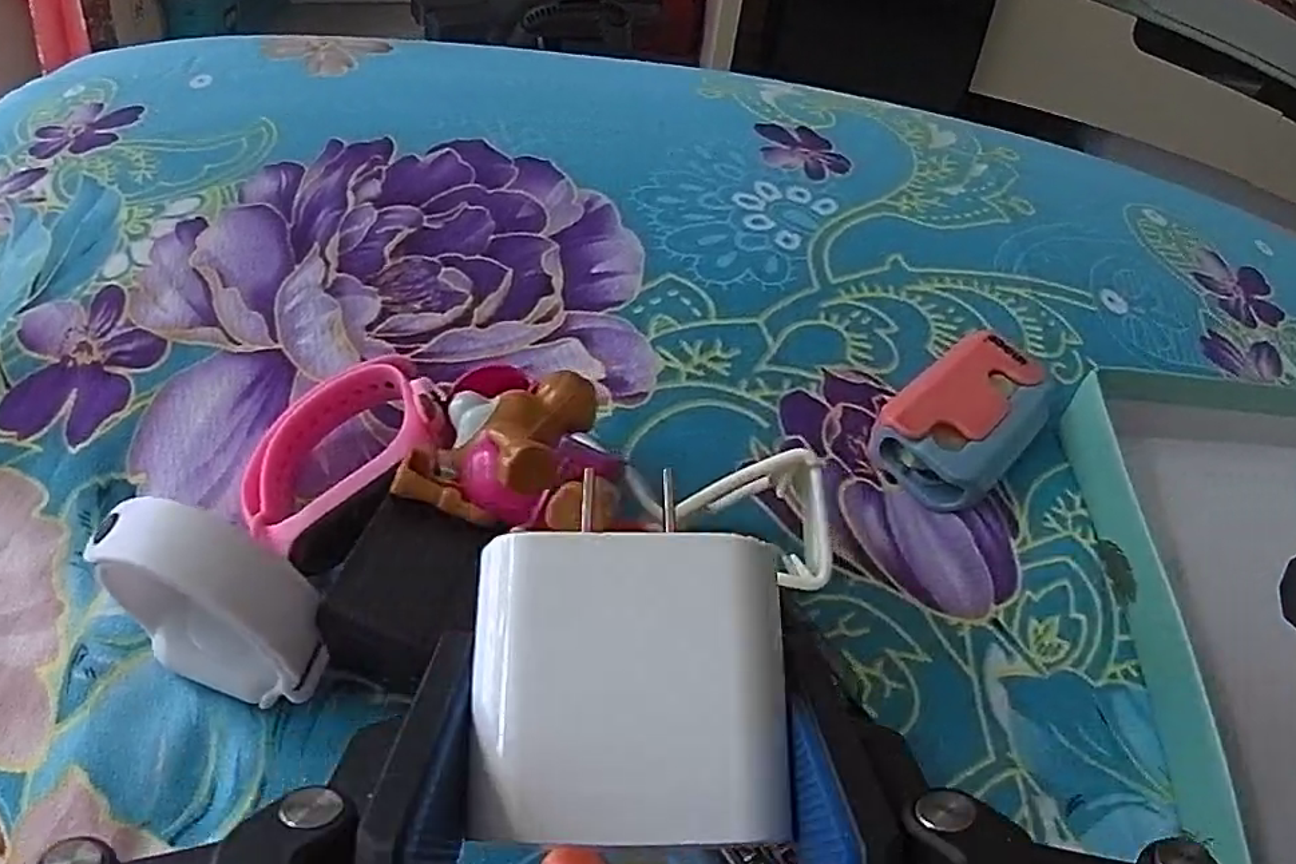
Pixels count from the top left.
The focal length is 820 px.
Query: Looking at the white charger block near (x=629, y=717), how wide is it?
Result: about 3.8cm
Query: Find the depth of the white charger block near (x=629, y=717).
Result: about 9.3cm
